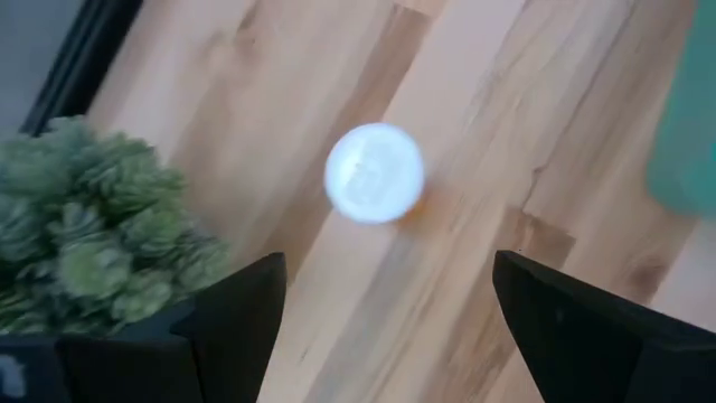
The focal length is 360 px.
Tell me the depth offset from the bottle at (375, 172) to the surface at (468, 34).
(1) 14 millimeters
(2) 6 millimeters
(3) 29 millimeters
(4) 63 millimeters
4

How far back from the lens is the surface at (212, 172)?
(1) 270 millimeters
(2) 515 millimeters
1

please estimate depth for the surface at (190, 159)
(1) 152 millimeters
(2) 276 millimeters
2

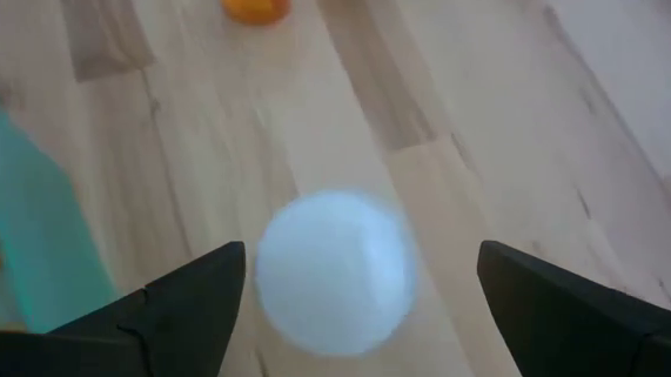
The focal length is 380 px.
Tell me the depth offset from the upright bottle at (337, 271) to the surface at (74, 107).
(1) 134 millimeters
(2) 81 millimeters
2

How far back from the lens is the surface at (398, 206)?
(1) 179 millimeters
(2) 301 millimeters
1

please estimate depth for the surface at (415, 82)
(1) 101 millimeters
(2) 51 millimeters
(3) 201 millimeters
3

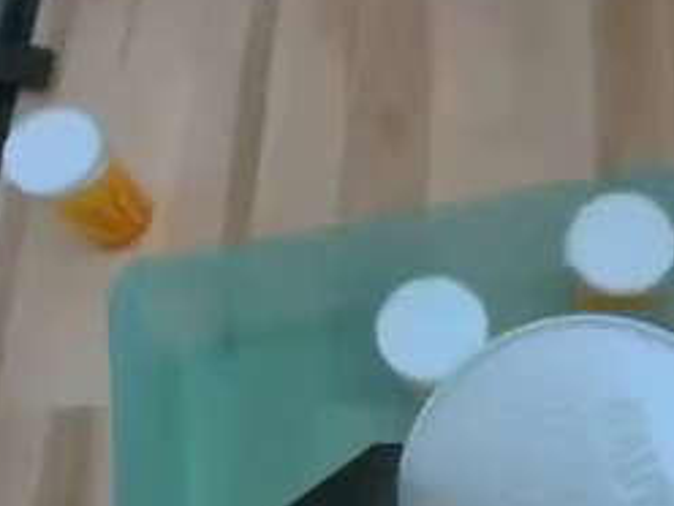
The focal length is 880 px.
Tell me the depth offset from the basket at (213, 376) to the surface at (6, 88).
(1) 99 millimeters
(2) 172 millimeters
1

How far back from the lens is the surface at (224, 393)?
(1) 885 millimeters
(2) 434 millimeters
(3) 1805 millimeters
2

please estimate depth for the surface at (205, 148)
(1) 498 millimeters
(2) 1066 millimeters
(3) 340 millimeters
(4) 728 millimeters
1

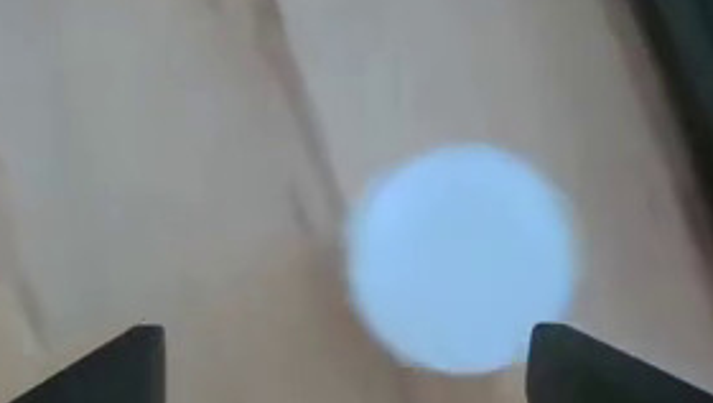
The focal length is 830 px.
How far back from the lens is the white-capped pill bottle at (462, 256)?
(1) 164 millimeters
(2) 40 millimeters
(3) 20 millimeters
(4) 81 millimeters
1

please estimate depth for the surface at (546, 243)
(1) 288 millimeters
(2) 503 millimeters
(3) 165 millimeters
3

